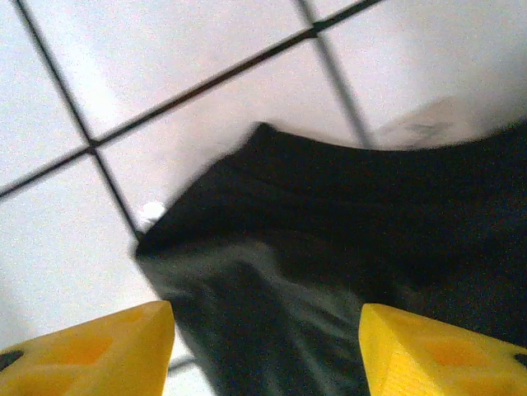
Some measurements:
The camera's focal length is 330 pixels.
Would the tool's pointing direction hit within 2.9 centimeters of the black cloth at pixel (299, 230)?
yes

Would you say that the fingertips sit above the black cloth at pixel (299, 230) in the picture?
no

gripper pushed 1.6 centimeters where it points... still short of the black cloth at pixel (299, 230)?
yes

